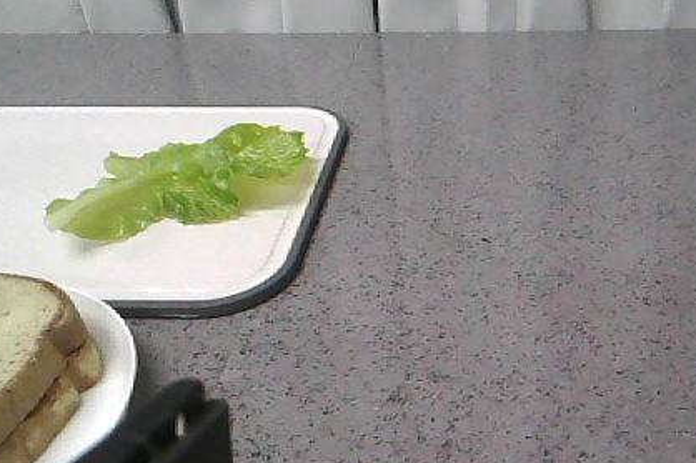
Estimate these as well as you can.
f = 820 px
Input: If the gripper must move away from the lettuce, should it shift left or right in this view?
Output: Right.
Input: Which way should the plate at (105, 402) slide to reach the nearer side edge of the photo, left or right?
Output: Left.
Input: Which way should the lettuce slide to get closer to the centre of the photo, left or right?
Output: Right.
